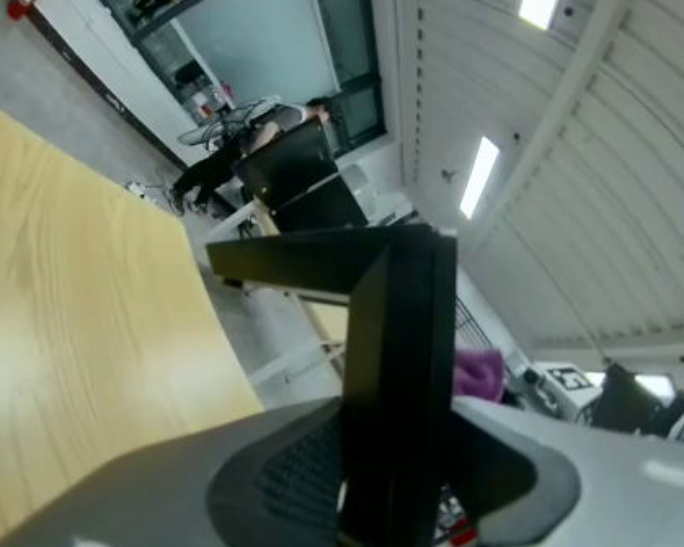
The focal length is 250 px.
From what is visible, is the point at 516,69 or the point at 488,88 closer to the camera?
the point at 516,69

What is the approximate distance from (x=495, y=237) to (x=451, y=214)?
38.95 inches

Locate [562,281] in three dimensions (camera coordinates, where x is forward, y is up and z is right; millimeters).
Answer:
(1896, -62, 2210)

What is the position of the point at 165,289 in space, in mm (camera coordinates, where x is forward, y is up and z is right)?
(378, -24, -294)

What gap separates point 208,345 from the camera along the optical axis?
39.4cm

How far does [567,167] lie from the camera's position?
129.6 cm

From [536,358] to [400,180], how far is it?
3.692m

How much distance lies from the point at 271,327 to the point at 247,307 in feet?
0.985

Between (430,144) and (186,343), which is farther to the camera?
(430,144)

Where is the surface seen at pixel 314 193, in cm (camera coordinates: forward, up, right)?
(132.1, 43.3, -15.6)

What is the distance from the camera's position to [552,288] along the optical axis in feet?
6.810

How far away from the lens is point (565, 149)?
1.229 metres

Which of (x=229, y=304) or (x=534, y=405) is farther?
(x=229, y=304)

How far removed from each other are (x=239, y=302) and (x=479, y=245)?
3009 millimetres

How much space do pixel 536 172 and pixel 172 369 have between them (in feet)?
8.109

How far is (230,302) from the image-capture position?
6.094 ft

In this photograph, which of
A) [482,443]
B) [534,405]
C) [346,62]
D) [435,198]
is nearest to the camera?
[482,443]

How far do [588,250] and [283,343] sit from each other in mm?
2806

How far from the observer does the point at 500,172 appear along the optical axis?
2044mm

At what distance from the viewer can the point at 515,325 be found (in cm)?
309.1

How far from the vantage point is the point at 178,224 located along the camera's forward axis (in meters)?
0.515

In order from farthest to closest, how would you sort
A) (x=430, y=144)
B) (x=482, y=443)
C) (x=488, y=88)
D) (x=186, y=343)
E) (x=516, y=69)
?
(x=430, y=144) → (x=488, y=88) → (x=516, y=69) → (x=186, y=343) → (x=482, y=443)

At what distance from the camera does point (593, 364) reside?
66.67 inches
